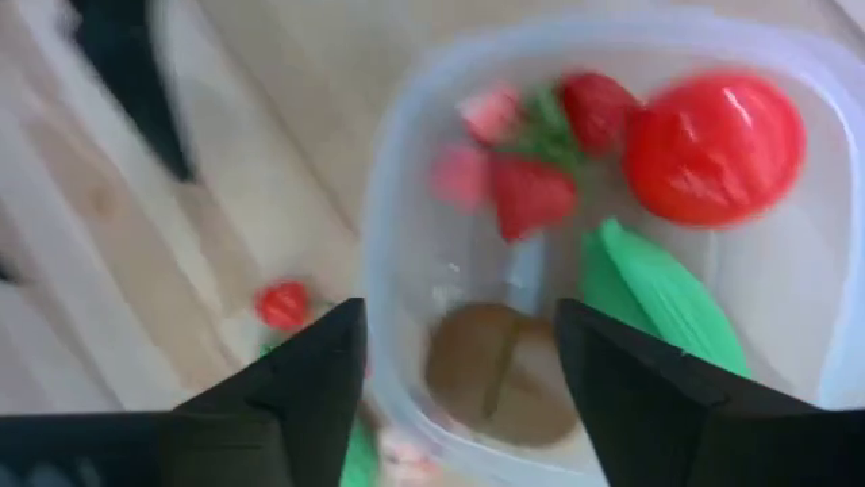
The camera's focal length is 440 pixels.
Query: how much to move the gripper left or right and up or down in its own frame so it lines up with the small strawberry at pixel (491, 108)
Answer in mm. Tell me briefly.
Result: Move 13 mm right and 45 mm up.
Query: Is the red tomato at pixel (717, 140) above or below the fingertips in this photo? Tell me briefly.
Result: The red tomato at pixel (717, 140) appears above the fingertips in the photo.
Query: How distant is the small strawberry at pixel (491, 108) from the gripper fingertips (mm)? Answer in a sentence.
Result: The small strawberry at pixel (491, 108) lies roughly 96 mm from the fingertips.
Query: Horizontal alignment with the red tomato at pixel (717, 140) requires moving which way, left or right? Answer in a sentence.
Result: Compared with the jaws, the red tomato at pixel (717, 140) is off to the right.
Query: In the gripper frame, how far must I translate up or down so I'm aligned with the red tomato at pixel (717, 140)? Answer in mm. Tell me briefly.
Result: Move 39 mm up.
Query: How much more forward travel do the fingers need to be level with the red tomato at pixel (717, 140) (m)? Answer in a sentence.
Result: The gripper's remaining advance to be level with the red tomato at pixel (717, 140) is 0.036 m.
